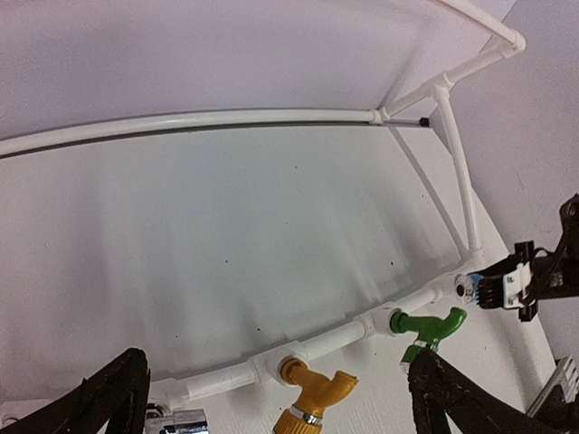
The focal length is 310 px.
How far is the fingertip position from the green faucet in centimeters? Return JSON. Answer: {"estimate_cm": 26.3}
